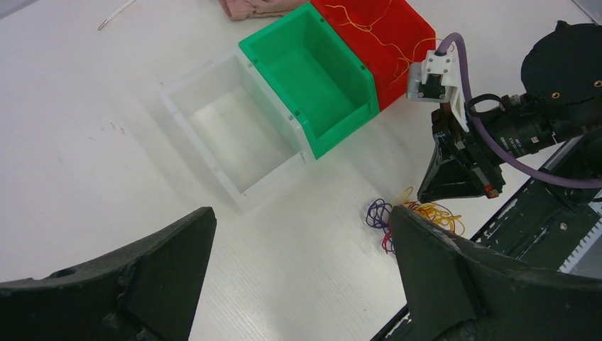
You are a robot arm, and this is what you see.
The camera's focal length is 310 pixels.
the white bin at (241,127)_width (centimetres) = 11.8
